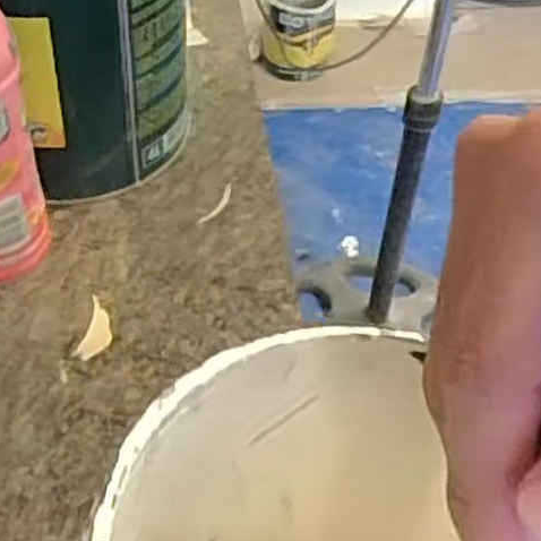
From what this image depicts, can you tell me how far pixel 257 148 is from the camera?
2.001 feet

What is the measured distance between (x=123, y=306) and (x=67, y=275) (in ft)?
0.139

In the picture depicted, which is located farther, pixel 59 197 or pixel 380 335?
pixel 59 197

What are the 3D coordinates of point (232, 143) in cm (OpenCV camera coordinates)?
(-2.6, -8.8, 61.0)

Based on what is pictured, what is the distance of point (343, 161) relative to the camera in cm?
195.4

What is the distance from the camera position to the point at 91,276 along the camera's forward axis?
20.54 inches

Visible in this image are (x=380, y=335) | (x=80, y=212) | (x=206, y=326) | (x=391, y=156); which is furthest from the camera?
(x=391, y=156)

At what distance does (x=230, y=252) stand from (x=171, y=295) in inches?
1.91

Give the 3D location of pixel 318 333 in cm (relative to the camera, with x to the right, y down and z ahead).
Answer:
(1.3, 1.7, 24.2)

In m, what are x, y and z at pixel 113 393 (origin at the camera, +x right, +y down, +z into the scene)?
(-0.084, 0.065, 0.474)

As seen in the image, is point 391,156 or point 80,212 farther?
point 391,156

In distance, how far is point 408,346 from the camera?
25.2cm

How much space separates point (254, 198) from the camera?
1.890 ft

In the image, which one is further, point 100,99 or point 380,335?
point 100,99

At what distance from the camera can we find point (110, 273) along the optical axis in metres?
0.524

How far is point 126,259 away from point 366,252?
133.8cm

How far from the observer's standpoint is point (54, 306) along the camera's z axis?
0.508 metres

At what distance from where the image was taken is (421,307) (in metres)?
1.586

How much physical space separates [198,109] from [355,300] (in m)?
1.102

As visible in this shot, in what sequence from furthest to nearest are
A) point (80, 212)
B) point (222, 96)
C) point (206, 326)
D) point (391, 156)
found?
1. point (391, 156)
2. point (222, 96)
3. point (80, 212)
4. point (206, 326)

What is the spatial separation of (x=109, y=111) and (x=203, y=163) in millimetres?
92

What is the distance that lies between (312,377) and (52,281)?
305 millimetres

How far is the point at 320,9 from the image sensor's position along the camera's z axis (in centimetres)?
209.3
